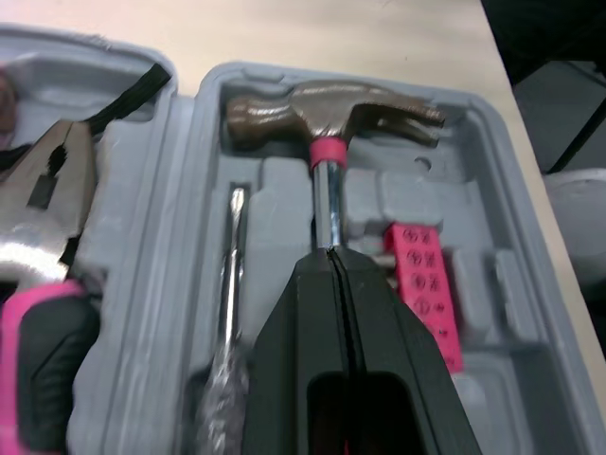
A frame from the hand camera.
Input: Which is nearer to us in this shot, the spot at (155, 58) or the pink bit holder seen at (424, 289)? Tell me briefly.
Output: The pink bit holder seen at (424, 289) is the nearer one.
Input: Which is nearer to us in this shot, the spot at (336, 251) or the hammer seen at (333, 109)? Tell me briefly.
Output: The spot at (336, 251) is the nearer one.
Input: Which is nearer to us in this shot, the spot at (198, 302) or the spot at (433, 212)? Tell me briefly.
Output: The spot at (198, 302) is the nearer one.
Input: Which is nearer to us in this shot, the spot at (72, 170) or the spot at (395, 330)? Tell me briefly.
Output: The spot at (395, 330) is the nearer one.
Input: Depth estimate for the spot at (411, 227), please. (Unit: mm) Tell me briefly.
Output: It's 118mm away.
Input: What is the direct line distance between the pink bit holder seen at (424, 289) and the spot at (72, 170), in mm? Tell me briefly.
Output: Approximately 111mm.
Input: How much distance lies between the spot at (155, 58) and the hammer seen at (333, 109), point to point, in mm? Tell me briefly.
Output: That's roughly 67mm.
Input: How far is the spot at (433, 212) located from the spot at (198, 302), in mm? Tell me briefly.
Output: About 78mm.
